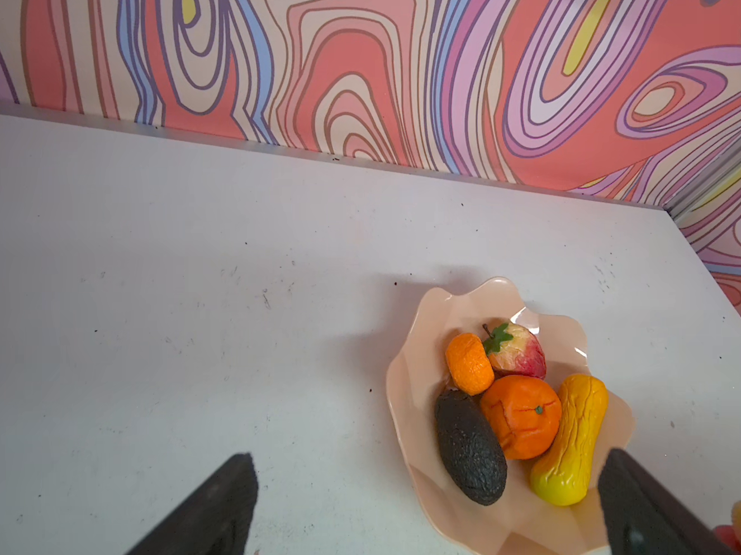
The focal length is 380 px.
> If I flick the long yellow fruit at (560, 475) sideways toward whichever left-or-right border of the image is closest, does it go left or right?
Right
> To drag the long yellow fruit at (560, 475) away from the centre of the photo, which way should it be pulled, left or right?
Right
